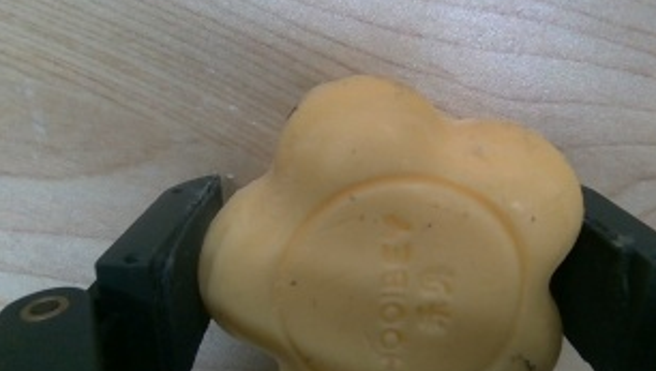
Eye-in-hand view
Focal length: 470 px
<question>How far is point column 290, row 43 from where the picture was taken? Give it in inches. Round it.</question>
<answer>~4 inches</answer>
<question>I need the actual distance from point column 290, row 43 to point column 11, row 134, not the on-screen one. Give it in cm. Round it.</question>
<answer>~6 centimeters</answer>
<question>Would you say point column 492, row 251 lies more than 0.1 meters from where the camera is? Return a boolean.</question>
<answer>false</answer>
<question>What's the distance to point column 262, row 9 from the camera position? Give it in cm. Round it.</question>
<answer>~9 centimeters</answer>
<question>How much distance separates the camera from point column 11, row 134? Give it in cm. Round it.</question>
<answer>~10 centimeters</answer>
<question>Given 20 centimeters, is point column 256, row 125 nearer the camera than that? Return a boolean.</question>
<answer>true</answer>
